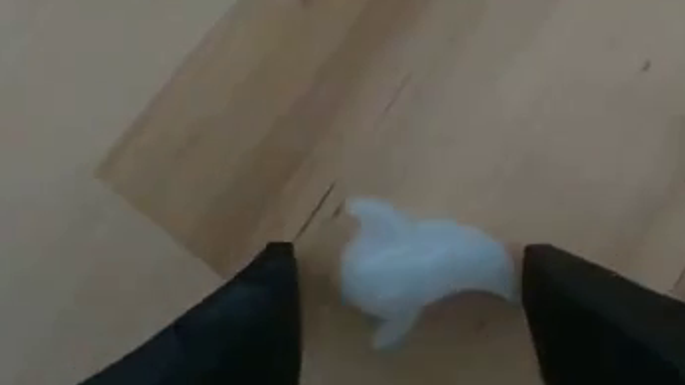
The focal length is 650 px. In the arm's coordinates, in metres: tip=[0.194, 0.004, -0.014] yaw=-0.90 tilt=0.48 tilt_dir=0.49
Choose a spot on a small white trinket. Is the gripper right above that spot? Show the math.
Small white trinket: pixel (410, 274)
Where the gripper would land: (425, 272)
Error right in the picture: about -0.003 m
Error up in the picture: about 0.000 m
Picture right, in the arm's axes = (cos(yaw), sin(yaw)) = (cos(-0.90), sin(-0.90)) = (0.622, -0.783)
Picture up, in the arm's axes = (-sin(yaw), cos(yaw)) = (0.783, 0.622)
Move = error right * picture right + error up * picture up = -0.003 * (0.622, -0.783) + 0.000 * (0.783, 0.622) = (-0.002, 0.002) m
Target = tip + move = (0.194, 0.004) + (-0.002, 0.002) = (0.192, 0.006) m
Length of the move = sqrt((-0.002)^2 + 0.002^2) = 0.003 m
Lined up (within 0.02 m)? 0.003 < 0.02, so yes
